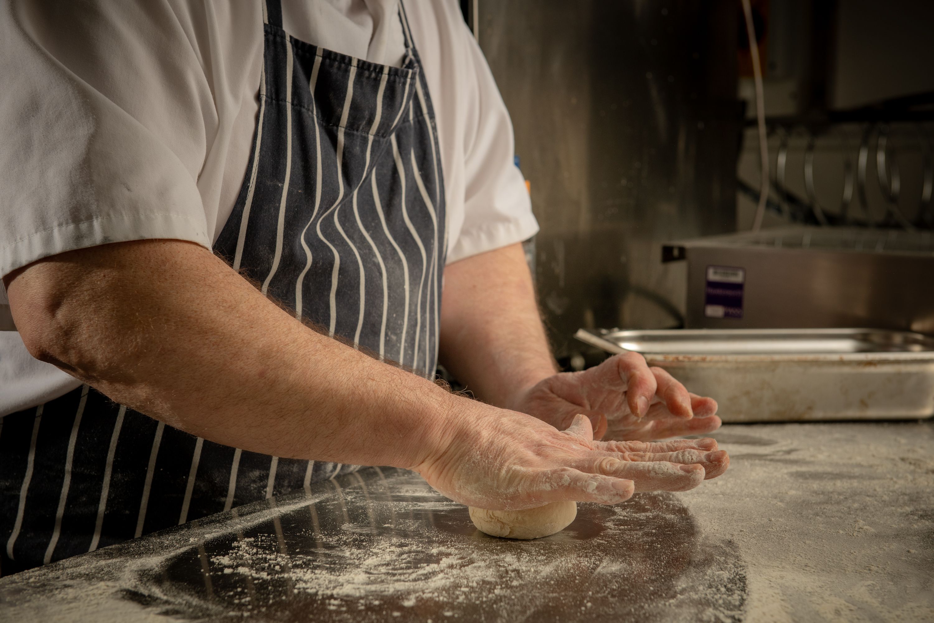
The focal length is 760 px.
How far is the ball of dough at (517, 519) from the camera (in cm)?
76.9
